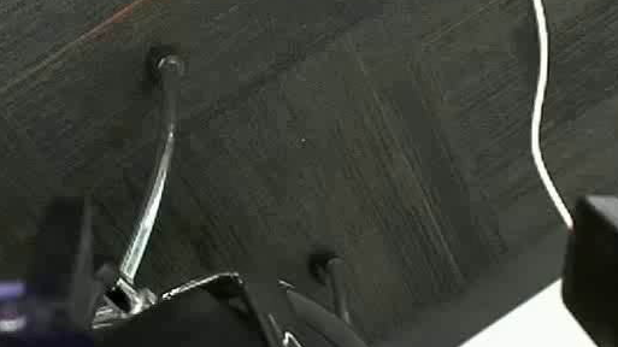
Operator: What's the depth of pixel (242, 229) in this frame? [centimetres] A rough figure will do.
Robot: around 148 centimetres
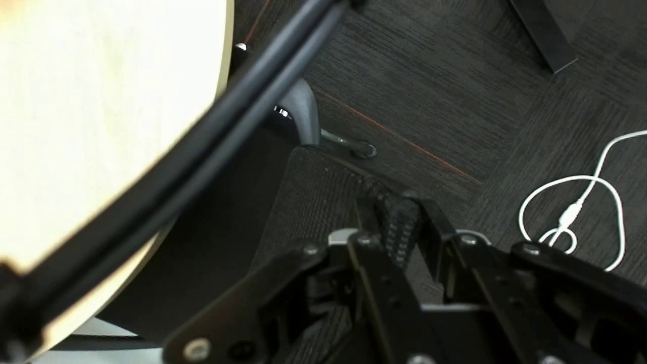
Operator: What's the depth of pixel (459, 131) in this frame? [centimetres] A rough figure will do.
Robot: around 106 centimetres
